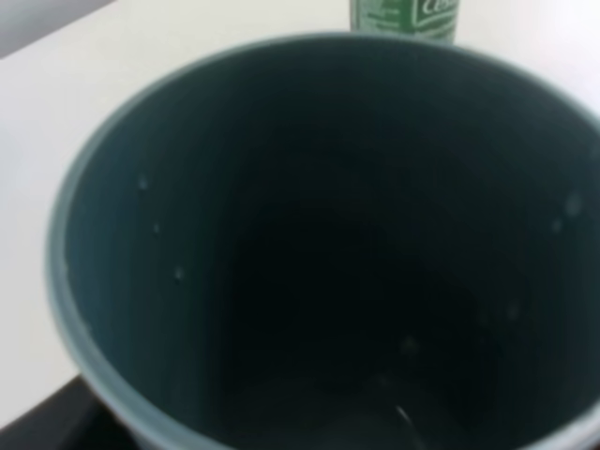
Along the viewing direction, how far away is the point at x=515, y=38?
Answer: About 388 mm
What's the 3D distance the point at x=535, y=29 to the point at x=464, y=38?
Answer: About 50 mm
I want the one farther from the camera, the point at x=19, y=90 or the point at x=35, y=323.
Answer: The point at x=19, y=90
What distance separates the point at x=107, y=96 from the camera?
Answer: About 362 mm
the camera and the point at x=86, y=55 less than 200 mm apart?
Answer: No
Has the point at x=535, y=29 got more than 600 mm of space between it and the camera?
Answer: No
